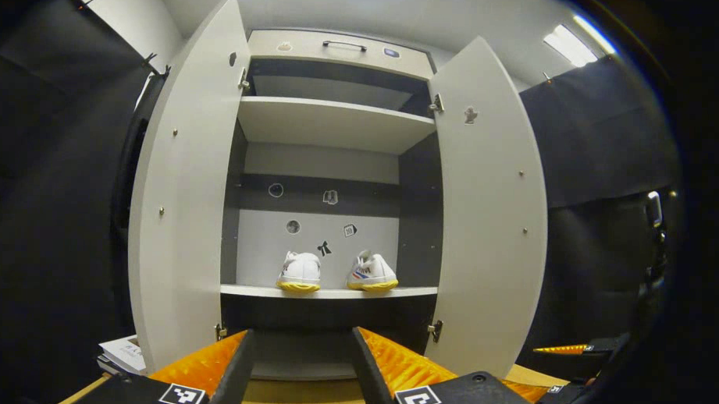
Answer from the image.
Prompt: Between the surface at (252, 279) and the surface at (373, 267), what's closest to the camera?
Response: surface at (373, 267)

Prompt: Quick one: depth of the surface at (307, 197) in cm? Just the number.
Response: 71.4

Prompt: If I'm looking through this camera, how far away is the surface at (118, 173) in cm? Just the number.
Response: 61.2

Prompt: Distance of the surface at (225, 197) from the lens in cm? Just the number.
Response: 49.5

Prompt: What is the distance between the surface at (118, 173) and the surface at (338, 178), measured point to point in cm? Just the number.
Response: 85.3

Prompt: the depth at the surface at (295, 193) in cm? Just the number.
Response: 70.6

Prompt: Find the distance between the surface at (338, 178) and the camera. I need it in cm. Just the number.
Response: 74.7

